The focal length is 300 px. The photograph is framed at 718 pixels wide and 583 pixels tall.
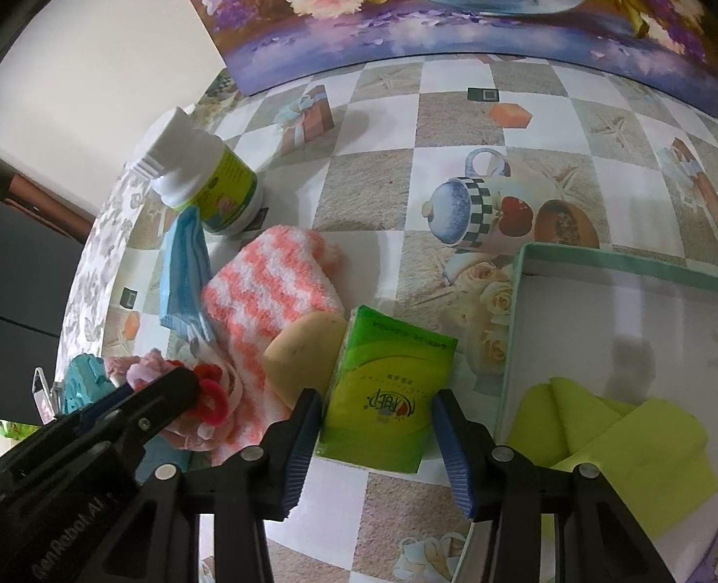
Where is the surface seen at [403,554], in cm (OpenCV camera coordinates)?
(2.1, 13.6, 11.2)

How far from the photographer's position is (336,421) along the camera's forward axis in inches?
4.19

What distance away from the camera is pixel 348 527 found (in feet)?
0.41

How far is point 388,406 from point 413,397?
0.035 feet

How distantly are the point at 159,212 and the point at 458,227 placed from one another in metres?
0.31

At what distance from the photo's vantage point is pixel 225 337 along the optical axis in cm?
15.8

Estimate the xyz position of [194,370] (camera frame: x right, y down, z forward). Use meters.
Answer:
(-0.087, 0.040, 0.138)

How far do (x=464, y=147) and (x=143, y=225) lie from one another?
33.4cm

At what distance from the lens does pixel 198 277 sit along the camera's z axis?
163 millimetres

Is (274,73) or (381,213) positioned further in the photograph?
(274,73)

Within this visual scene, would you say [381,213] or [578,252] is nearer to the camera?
[578,252]

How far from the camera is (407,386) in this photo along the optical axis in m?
0.11

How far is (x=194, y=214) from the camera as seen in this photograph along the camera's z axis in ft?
0.57

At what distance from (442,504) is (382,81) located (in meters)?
0.32

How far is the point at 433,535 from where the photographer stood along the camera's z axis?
0.11m

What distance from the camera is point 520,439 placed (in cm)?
11.2

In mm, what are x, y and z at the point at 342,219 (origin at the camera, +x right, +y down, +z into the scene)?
(-11, -46, 190)

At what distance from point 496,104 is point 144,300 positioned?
1.169 ft

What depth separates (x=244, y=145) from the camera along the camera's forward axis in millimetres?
269

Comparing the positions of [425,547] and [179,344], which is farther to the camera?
[179,344]

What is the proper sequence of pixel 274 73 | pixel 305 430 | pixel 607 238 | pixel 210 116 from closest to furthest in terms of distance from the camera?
pixel 305 430
pixel 607 238
pixel 274 73
pixel 210 116

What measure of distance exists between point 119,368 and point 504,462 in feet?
0.59

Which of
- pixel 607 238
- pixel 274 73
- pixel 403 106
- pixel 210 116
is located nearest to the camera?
pixel 607 238
